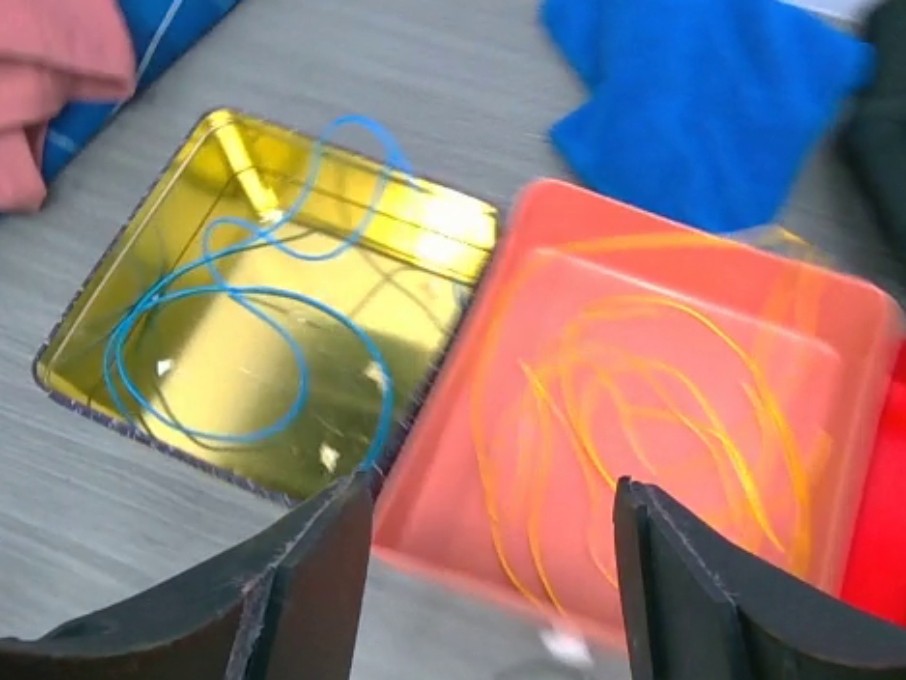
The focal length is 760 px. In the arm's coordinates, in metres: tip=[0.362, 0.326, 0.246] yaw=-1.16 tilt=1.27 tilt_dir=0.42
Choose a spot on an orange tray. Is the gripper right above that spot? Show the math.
Orange tray: pixel (646, 346)
Where the gripper would land: (513, 614)
Offset right in the image: about 0.068 m
Offset up in the image: about 0.146 m
Image right, in the arm's axes = (cos(yaw), sin(yaw)) = (cos(-1.16), sin(-1.16)) = (0.399, -0.917)
Image up, in the arm's axes = (-sin(yaw), cos(yaw)) = (0.917, 0.399)
Move = offset right * image right + offset up * image up = 0.068 * (0.399, -0.917) + 0.146 * (0.917, 0.399) = (0.161, -0.004) m
Goal = tip + move = (0.362, 0.326) + (0.161, -0.004) = (0.523, 0.322) m
Distance to move = sqrt(0.161^2 + (-0.004)^2) = 0.161 m
Lined up (within 0.02 m)? 0.161 >= 0.02, so no
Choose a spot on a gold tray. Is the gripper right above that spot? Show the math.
Gold tray: pixel (203, 360)
Where the gripper would land: (513, 614)
Offset right in the image: about -0.164 m
Offset up in the image: about 0.136 m
Image right, in the arm's axes = (cos(yaw), sin(yaw)) = (cos(-1.16), sin(-1.16)) = (0.399, -0.917)
Image up, in the arm's axes = (-sin(yaw), cos(yaw)) = (0.917, 0.399)
Move = offset right * image right + offset up * image up = -0.164 * (0.399, -0.917) + 0.136 * (0.917, 0.399) = (0.059, 0.205) m
Goal = tip + move = (0.362, 0.326) + (0.059, 0.205) = (0.421, 0.531) m
Distance to move = sqrt(0.059^2 + 0.205^2) = 0.213 m
Lined up (within 0.02 m)? 0.213 >= 0.02, so no
